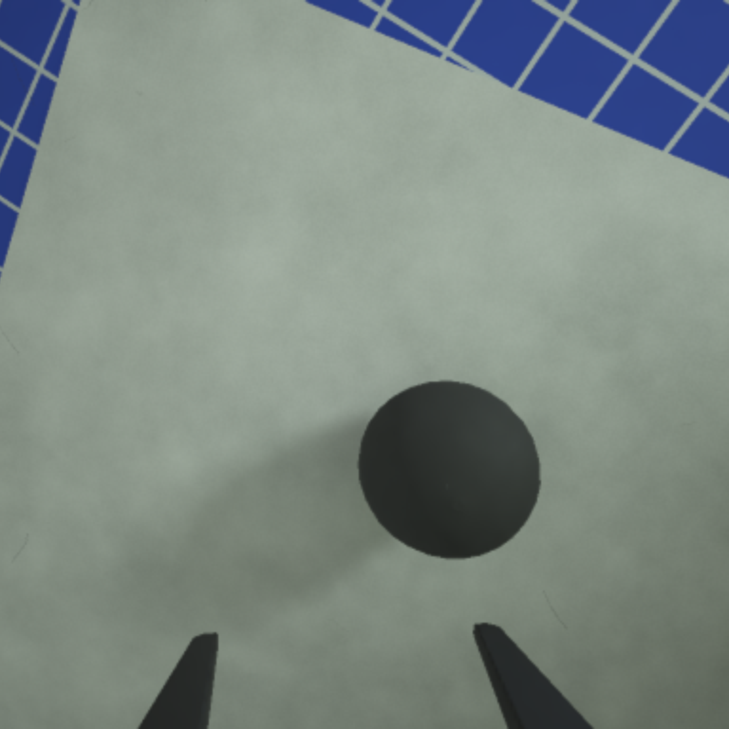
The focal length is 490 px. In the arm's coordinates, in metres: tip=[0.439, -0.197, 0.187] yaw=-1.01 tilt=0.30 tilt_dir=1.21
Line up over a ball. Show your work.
Ball: at (448, 469)
Where the gripper would land: (361, 467)
Error right in the picture ≈ 0.026 m
Error up in the picture ≈ 0.023 m
Picture right, in the arm's axes = (cos(yaw), sin(yaw)) = (cos(-1.01), sin(-1.01)) = (0.532, -0.847)
Picture up, in the arm's axes = (-sin(yaw), cos(yaw)) = (0.847, 0.532)
Move = error right · picture right + error up · picture up = 0.026 · (0.532, -0.847) + 0.023 · (0.847, 0.532) = (0.033, -0.010) m
Target = tip + move = (0.439, -0.197) + (0.033, -0.010) = (0.472, -0.207) m
Length of the move = √(0.033² + (-0.010)²) = 0.034 m
Lined up before moving (within 0.02 m)? 0.034 ≥ 0.02, so no
